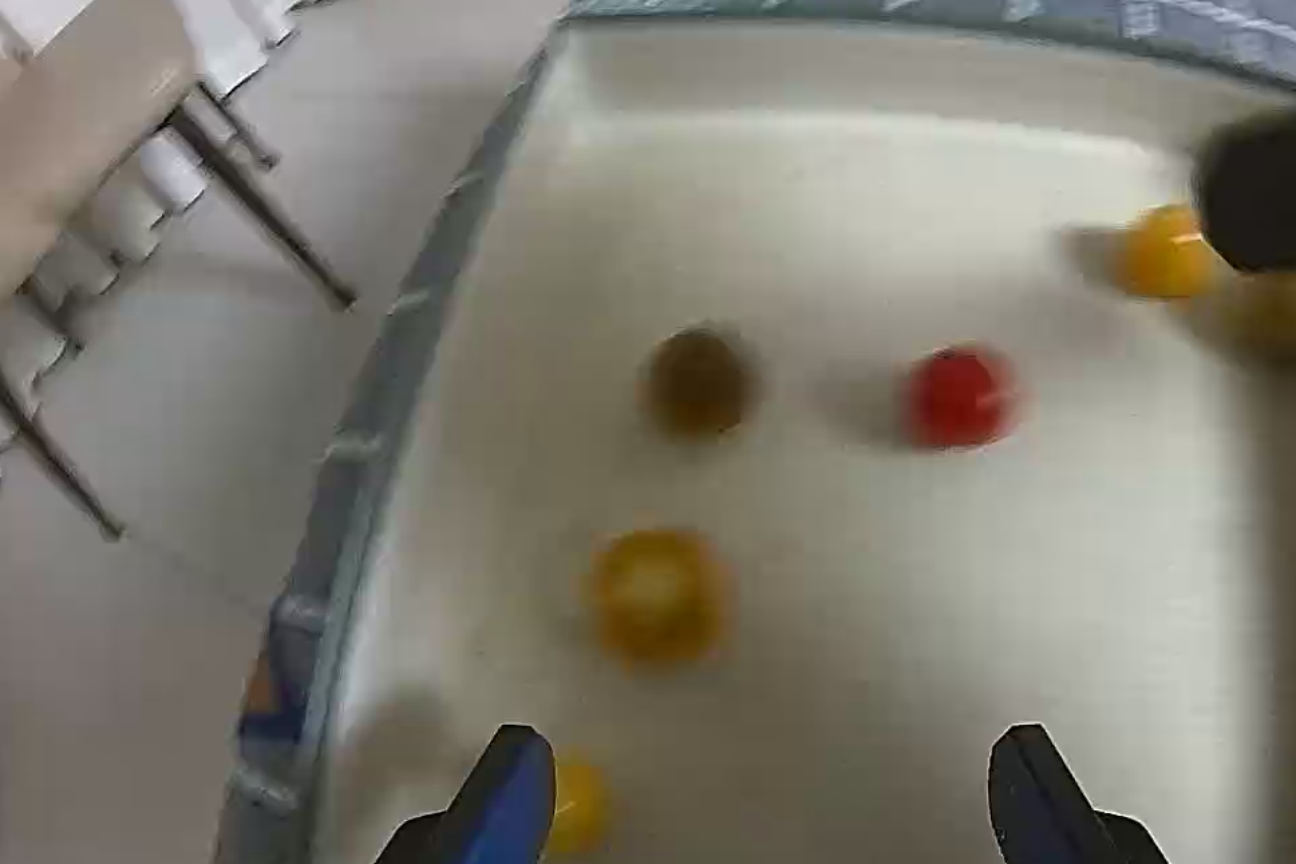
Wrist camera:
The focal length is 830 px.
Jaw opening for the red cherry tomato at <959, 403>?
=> 2.1 centimeters.
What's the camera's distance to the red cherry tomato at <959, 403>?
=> 15.1 centimeters.
